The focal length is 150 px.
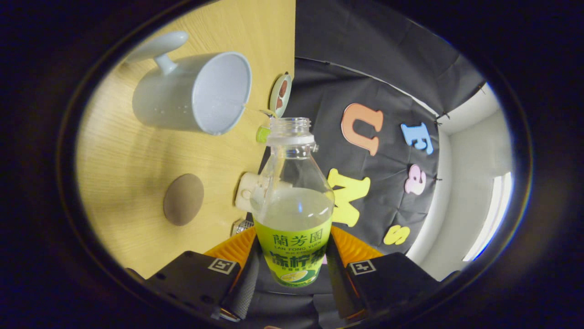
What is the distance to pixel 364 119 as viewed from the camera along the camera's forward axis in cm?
72.9

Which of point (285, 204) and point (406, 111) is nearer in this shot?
point (285, 204)

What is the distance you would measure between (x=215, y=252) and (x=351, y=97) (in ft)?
2.996

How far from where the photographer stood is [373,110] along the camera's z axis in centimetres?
73.3

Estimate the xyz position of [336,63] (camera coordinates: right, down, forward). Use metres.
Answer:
(0.260, -0.757, 0.673)

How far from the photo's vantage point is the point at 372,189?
0.745m

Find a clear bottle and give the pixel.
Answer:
(292,201)

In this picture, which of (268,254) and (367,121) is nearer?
(268,254)

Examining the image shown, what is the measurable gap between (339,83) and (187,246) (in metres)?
1.061

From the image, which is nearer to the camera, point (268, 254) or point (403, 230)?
point (268, 254)

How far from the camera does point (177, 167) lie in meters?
0.205

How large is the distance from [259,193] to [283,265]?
72 mm

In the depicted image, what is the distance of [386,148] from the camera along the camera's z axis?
2.461ft

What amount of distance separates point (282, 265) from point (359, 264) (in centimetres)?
6.3

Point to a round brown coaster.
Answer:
[184, 198]

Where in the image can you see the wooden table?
(123, 156)

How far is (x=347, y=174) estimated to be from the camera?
2.391 ft

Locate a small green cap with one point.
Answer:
(263,134)

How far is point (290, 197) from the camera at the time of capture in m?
0.087

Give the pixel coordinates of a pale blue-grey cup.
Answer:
(196, 93)

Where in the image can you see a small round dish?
(279, 95)

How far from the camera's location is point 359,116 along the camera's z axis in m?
0.726

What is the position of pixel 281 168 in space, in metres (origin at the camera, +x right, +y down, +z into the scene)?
(-0.009, 0.001, 0.092)
